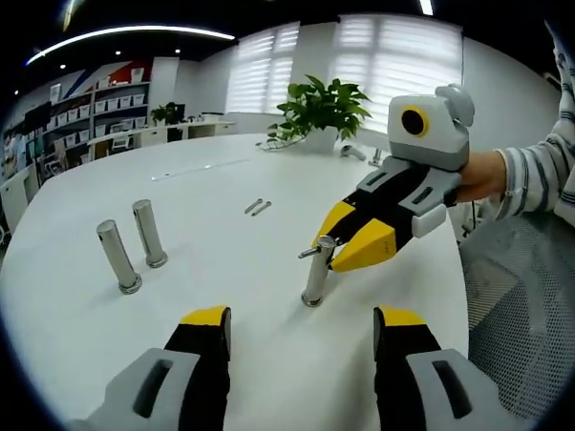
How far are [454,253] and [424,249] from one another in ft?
0.242

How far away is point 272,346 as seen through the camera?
121 mm

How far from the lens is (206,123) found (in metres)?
2.858

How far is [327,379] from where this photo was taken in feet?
0.328

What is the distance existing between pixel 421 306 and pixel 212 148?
79.9 centimetres

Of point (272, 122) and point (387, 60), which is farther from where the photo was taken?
point (272, 122)

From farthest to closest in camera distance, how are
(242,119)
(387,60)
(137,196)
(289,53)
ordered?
(242,119) > (289,53) > (387,60) > (137,196)

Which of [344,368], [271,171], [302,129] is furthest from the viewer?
[302,129]

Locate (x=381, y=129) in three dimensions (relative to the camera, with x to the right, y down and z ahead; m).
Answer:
(1.119, -1.057, 2.107)

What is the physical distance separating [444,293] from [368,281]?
4.12 inches

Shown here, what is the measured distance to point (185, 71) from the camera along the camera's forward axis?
3868mm

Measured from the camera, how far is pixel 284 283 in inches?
7.06

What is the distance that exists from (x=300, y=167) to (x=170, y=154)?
450mm

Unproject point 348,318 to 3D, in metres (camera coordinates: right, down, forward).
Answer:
(0.050, 0.086, 0.148)

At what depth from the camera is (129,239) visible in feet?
0.641

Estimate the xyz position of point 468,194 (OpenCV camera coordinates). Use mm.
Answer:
(188, -25, 148)

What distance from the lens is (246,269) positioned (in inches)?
7.49

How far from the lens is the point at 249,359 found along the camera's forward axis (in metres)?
0.109

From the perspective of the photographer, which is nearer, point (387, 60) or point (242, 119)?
point (387, 60)

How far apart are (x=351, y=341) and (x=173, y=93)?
5.751 m

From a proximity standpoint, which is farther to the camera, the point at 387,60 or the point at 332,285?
the point at 387,60

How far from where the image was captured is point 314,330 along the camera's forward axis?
137 mm

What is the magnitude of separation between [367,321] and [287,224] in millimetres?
166
